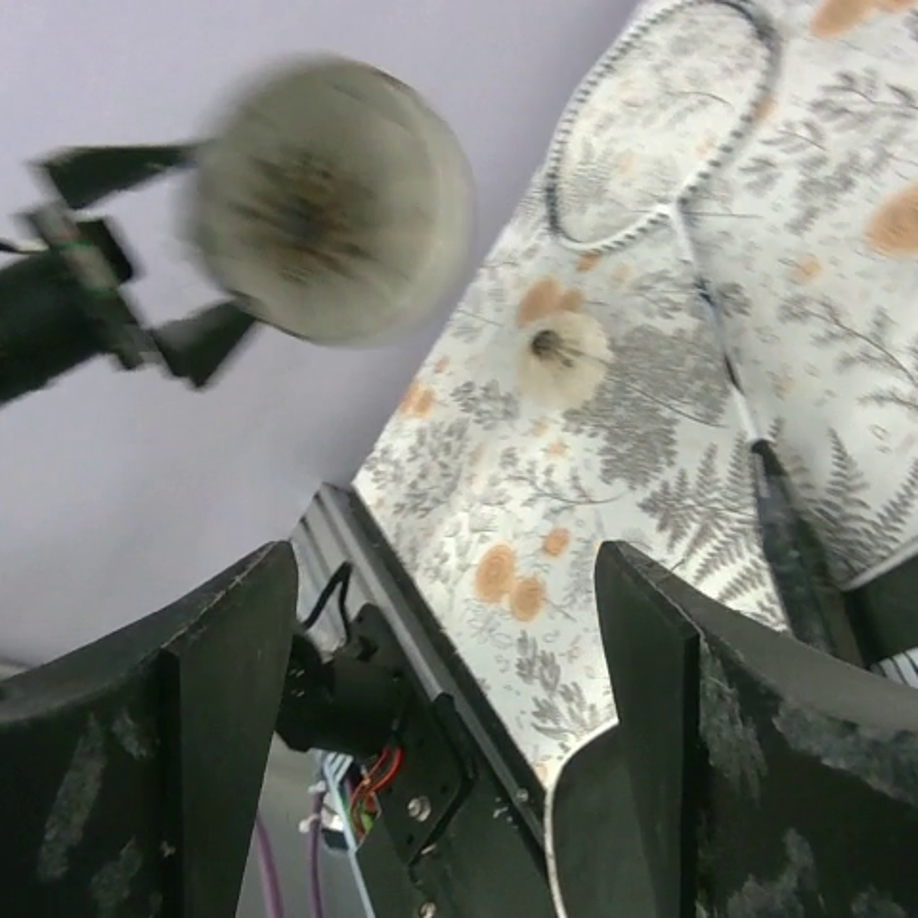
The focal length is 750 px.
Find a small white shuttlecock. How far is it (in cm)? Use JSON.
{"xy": [333, 182], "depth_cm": 18.7}
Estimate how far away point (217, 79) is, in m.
0.598
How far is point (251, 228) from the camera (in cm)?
18.4
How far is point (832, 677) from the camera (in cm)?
8.0
